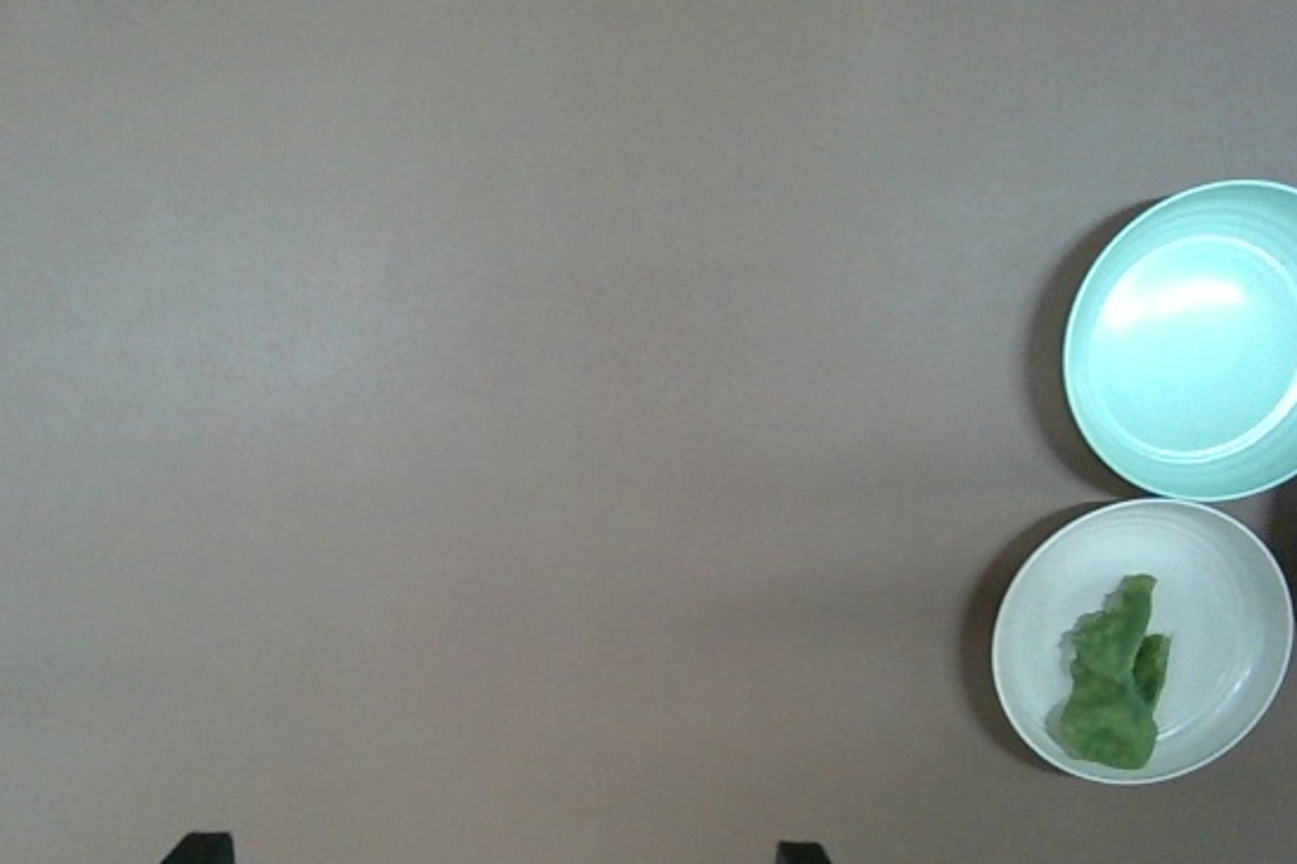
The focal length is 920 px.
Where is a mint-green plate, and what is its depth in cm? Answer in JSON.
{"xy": [1189, 330], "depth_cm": 58.8}
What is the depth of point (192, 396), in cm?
61.3
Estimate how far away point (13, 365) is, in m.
0.612
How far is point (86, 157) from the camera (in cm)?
58.7
